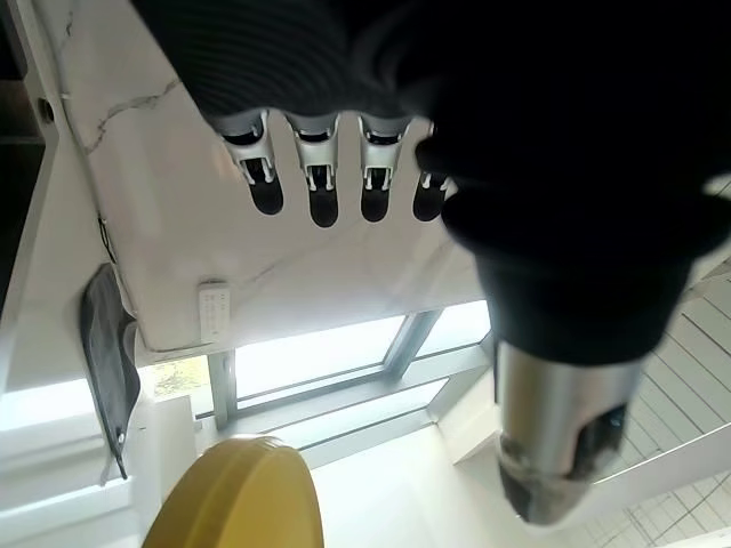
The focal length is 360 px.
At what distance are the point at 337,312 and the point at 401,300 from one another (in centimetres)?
24.0

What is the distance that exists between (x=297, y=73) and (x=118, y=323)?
67.7cm

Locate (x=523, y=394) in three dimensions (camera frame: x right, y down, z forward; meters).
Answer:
(0.029, 0.019, 0.068)

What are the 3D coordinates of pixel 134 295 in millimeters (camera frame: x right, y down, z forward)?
(-518, 0, 773)

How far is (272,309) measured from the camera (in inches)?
39.11

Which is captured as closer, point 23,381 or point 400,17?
point 400,17

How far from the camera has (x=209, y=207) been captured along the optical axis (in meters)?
0.694

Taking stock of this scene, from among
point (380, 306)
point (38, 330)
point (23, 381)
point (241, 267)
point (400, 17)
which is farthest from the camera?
point (380, 306)

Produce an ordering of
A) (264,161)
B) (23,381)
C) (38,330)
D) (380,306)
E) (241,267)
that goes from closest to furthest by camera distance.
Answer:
(264,161) < (23,381) < (38,330) < (241,267) < (380,306)

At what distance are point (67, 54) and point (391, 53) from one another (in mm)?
627

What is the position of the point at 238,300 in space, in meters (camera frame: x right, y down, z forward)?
(-0.346, 0.015, 0.915)

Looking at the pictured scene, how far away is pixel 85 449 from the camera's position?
1.261 feet

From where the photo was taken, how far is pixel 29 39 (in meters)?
0.399

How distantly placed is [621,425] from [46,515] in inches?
15.27

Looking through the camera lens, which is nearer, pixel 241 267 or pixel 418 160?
pixel 418 160

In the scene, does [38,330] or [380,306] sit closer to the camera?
[38,330]

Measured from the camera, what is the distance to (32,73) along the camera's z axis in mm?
374

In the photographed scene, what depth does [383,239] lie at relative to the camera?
0.955 m

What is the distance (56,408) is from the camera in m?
0.328

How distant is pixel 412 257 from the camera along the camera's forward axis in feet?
3.506

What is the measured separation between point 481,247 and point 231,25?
0.063m

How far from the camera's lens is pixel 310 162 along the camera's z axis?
15.2 cm

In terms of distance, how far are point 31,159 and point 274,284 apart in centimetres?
58.5
